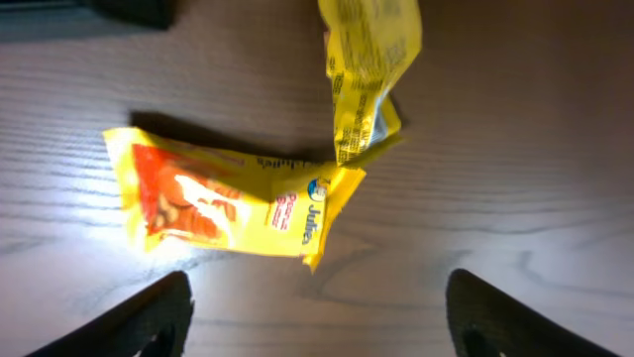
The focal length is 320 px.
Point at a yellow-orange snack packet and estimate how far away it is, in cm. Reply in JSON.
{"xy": [228, 199], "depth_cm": 15.1}
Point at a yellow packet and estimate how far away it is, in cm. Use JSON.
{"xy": [374, 36], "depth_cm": 13.3}
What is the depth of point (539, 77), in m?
0.199
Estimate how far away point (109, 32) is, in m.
0.144
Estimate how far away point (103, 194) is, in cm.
17.0
